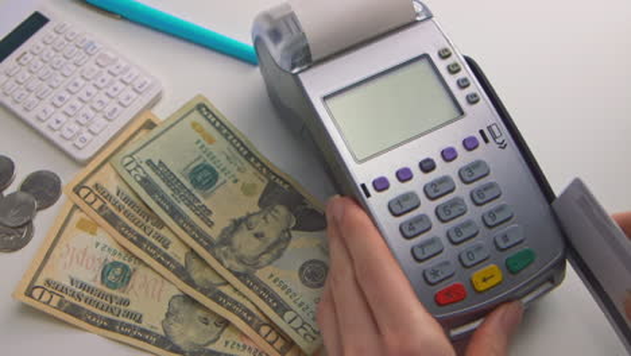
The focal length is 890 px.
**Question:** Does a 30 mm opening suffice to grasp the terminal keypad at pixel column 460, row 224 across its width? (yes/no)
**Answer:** No

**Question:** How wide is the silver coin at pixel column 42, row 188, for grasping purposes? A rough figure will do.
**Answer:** It's about 22 mm across.

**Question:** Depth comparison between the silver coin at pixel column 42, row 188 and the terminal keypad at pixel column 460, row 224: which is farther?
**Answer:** Farther: the silver coin

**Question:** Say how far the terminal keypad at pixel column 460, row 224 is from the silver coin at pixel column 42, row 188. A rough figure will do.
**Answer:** About 246 mm, straight-line.

